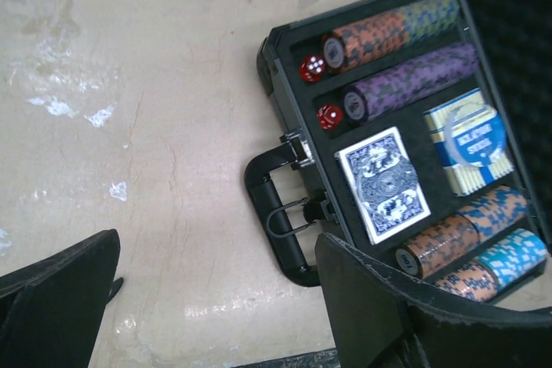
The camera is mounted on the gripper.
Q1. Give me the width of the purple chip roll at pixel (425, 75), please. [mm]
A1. The purple chip roll at pixel (425, 75): about 38mm.

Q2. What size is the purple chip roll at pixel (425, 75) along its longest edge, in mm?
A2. Maybe 140mm.

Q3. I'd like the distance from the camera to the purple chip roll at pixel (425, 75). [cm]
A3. Maybe 30.7cm.

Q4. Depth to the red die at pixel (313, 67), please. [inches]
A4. I'd estimate 12.1in.

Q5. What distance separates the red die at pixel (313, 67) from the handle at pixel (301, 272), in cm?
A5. Straight line: 19.3cm.

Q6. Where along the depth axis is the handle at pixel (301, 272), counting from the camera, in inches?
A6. That's 12.8in.

